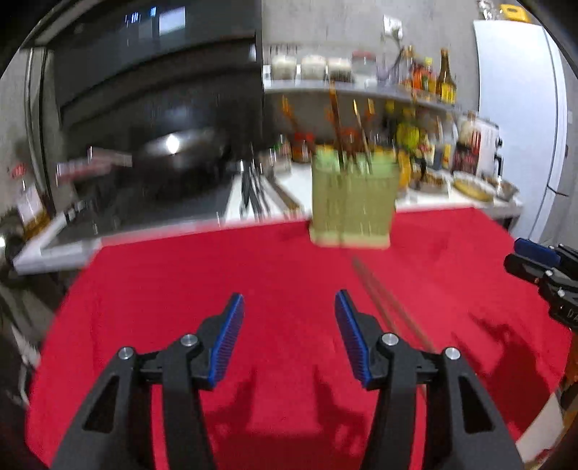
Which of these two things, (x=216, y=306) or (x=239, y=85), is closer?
(x=216, y=306)

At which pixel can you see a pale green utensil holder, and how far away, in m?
(352, 202), 0.321 m

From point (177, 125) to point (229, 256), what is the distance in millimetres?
613

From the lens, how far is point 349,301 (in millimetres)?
105

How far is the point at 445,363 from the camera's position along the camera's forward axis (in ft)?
0.187

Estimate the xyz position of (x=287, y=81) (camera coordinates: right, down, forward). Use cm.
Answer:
(-0.4, -50.0, 55.8)

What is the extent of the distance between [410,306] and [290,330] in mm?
156

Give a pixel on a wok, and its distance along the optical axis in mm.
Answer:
[177,152], 415 mm

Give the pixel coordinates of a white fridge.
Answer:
(516, 108)

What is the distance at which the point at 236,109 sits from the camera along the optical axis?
0.653m

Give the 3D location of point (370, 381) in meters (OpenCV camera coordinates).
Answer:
(0.028, 0.046, 0.061)

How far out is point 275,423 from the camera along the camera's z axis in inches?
5.84

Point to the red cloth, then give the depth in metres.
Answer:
(173, 289), 0.284 metres

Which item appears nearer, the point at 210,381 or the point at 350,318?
the point at 210,381

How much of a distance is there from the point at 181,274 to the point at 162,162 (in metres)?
0.278

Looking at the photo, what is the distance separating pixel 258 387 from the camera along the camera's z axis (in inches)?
7.05

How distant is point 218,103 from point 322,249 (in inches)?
25.02

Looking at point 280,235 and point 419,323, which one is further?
point 280,235

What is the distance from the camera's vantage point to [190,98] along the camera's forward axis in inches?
23.52

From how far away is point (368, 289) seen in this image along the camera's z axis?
0.907 ft

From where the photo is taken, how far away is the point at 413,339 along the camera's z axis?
20.7 centimetres
